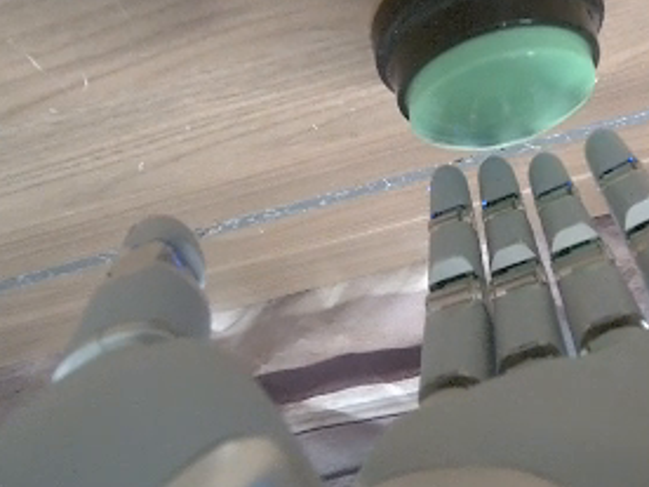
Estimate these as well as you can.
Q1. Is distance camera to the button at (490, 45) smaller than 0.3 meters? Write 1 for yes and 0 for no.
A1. 1

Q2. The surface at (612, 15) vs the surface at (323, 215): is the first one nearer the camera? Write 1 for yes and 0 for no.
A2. 1

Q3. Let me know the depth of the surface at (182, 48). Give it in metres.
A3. 0.190 meters.

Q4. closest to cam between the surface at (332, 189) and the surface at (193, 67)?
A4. The surface at (193, 67).

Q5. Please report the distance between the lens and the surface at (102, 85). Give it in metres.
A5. 0.209 meters.

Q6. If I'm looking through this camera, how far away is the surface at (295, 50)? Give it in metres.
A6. 0.194 meters.

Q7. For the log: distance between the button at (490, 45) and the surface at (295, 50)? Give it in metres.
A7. 0.073 meters.

